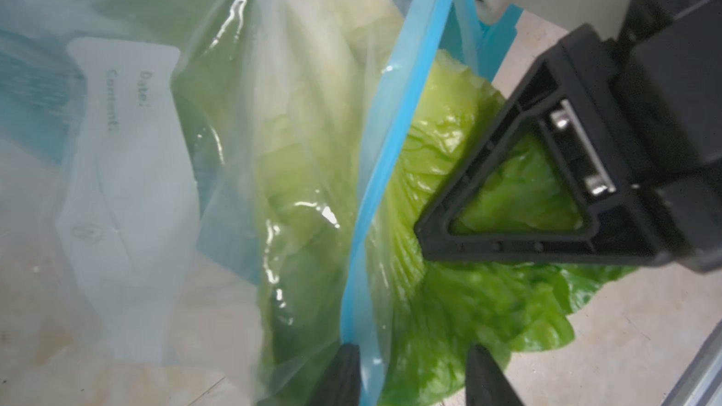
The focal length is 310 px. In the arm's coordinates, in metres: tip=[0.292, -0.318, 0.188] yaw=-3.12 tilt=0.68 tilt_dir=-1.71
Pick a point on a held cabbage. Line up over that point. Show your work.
Held cabbage: at (449, 299)
Spot straight below the gripper: (398, 337)
Gap right in the picture ~ 0.018 m
Gap up in the picture ~ 0.013 m
Picture right, in the arm's axes = (cos(yaw), sin(yaw)) = (cos(-3.12), sin(-3.12)) = (-1.000, -0.022)
Picture up, in the arm's axes = (-sin(yaw), cos(yaw)) = (0.022, -1.000)
Move = gap right * picture right + gap up * picture up = 0.018 * (-1.000, -0.022) + 0.013 * (0.022, -1.000) = (-0.018, -0.013) m
Target = tip + move = (0.292, -0.318) + (-0.018, -0.013) = (0.274, -0.331) m
Length of the move = sqrt((-0.018)**2 + (-0.013)**2) = 0.022 m
Lined up already (within 0.02 m)? 0.022 >= 0.02, so no
